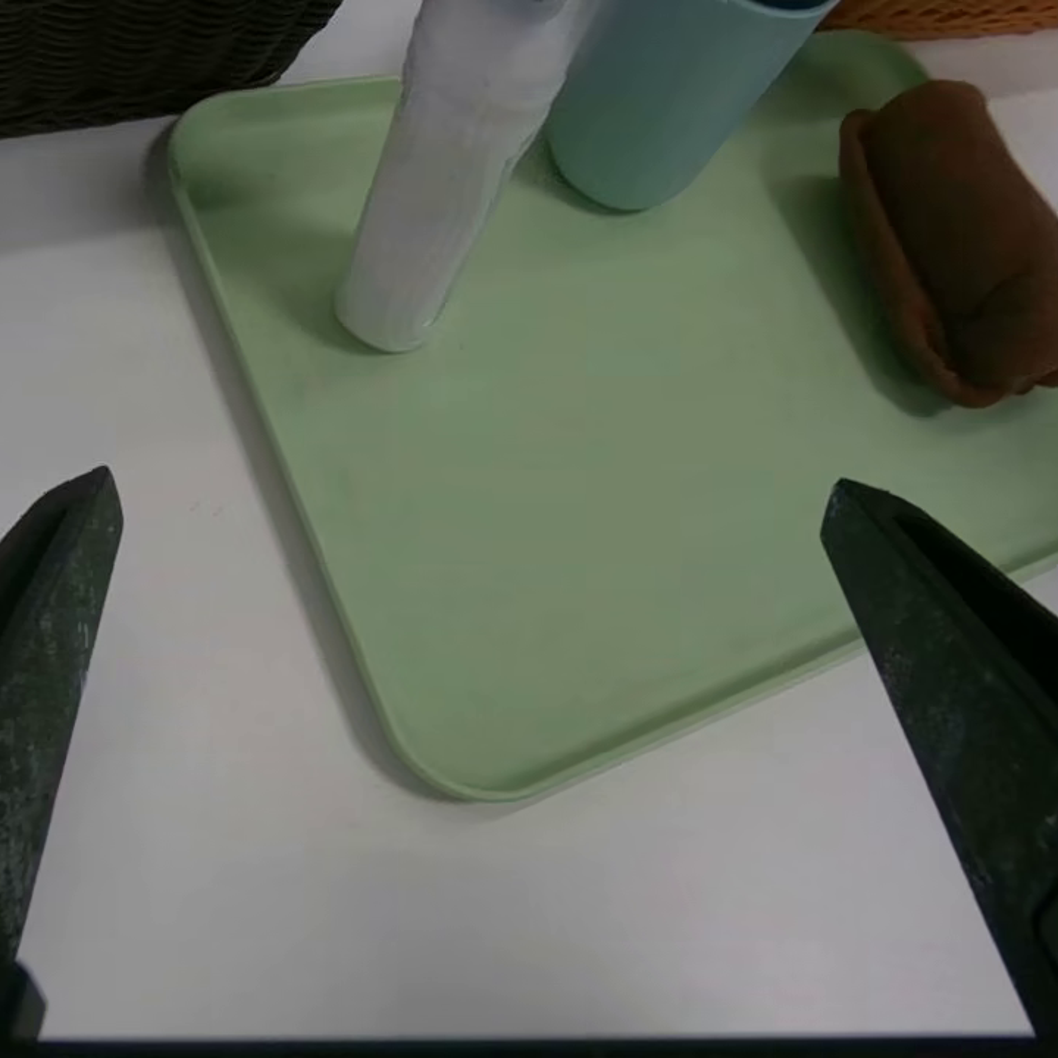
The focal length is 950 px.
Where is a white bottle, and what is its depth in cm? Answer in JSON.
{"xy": [492, 46], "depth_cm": 22.1}
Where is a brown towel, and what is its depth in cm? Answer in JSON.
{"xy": [995, 318], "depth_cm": 35.6}
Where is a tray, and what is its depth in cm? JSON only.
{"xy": [565, 472], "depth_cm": 33.4}
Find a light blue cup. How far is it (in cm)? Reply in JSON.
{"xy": [682, 60], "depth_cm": 31.3}
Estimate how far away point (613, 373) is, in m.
0.356
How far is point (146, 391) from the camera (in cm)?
31.0
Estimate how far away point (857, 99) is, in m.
0.458
